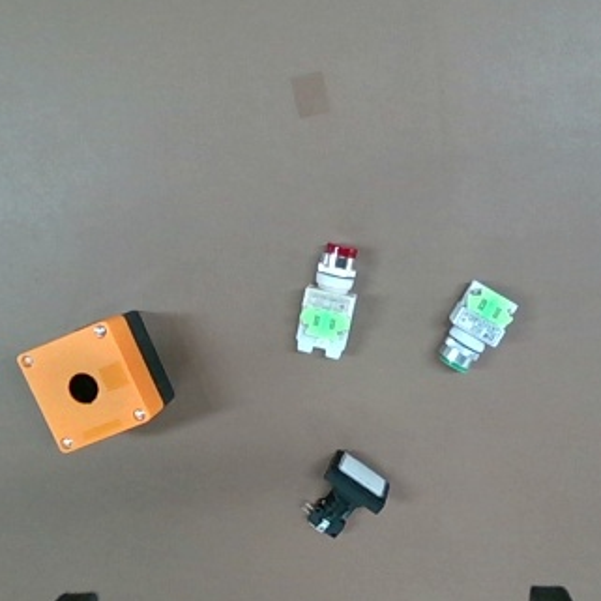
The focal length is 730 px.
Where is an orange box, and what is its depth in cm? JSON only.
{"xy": [100, 381], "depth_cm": 50.2}
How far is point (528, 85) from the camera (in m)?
0.523
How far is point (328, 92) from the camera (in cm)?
52.7
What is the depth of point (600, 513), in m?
0.576
